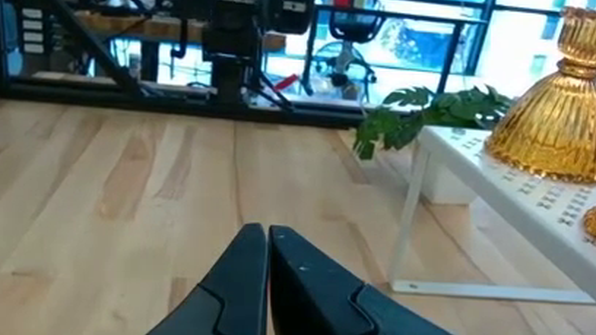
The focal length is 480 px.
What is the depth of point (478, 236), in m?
0.491
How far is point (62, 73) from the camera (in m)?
0.799
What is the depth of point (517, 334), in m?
0.359
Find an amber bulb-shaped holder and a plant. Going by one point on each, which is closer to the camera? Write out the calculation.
Amber bulb-shaped holder: pixel (549, 136), depth ≈ 26.4 cm
Plant: pixel (472, 107), depth ≈ 48.5 cm
Comparison: 26.4 < 48.5
Closer to the camera: amber bulb-shaped holder
